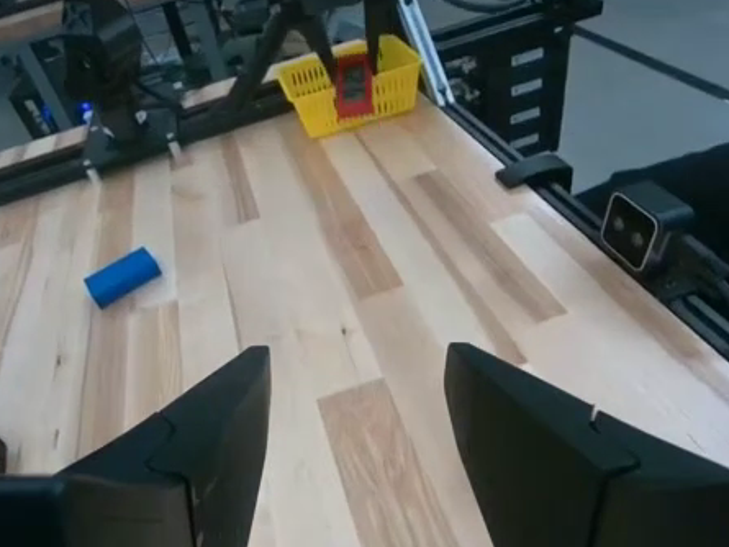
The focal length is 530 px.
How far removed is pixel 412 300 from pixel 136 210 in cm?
34.6

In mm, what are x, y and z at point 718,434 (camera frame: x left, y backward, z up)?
(-184, -292, -84)

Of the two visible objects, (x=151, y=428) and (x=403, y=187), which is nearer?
(x=151, y=428)

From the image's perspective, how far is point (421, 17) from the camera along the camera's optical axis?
25.06 inches

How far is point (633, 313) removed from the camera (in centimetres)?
35.9

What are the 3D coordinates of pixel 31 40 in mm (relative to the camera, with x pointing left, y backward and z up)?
(1135, -1704, 799)

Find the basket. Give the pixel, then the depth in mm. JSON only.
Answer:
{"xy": [397, 81], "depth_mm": 600}

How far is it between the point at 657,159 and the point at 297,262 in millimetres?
1912

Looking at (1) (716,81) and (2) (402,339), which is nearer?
(2) (402,339)

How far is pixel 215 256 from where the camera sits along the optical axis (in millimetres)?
481

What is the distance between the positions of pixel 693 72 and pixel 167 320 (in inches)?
105.15

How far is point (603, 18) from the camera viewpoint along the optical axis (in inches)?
119.56

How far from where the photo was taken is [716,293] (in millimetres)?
337

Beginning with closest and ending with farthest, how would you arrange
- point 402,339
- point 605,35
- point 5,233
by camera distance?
point 402,339
point 5,233
point 605,35

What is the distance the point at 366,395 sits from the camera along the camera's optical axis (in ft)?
1.122

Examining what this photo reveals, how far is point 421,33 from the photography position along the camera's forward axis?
2.073ft

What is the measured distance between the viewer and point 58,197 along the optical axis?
0.627 m

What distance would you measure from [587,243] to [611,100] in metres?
2.226
